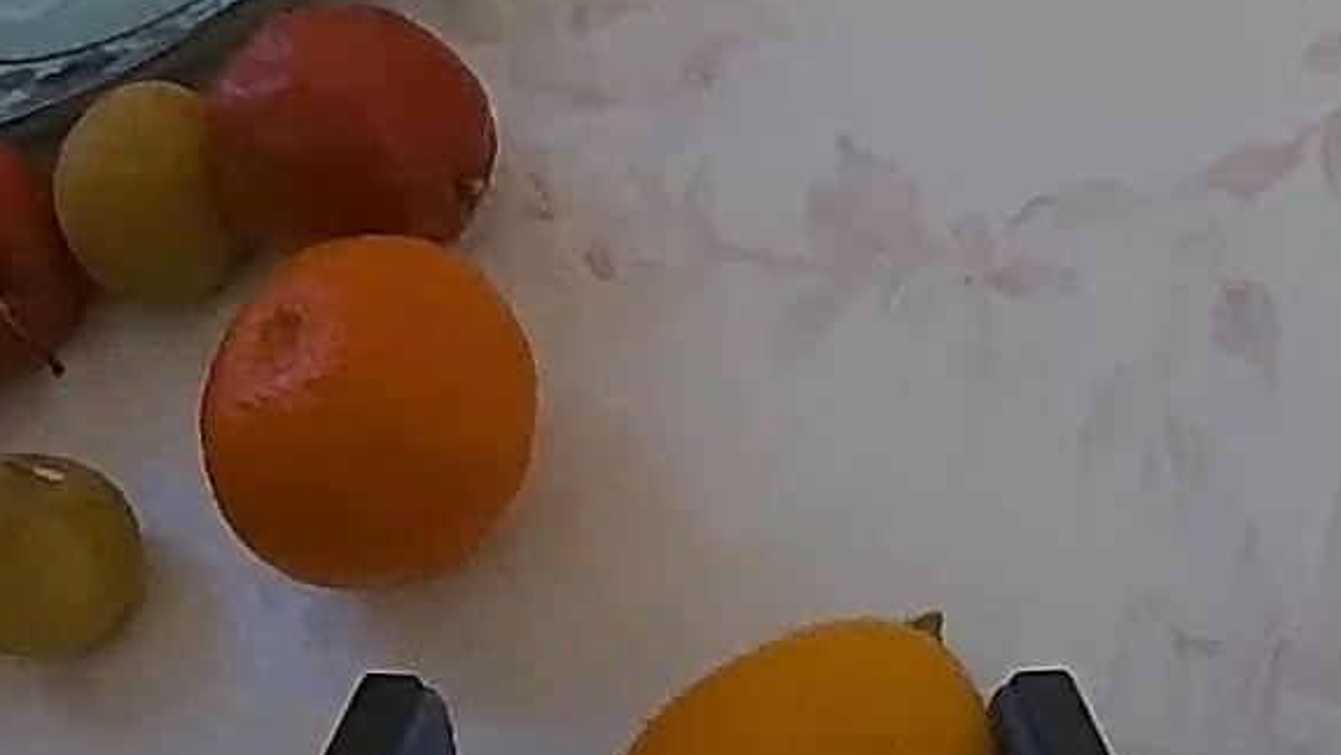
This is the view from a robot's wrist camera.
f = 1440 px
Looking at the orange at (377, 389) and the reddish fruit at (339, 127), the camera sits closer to the orange.
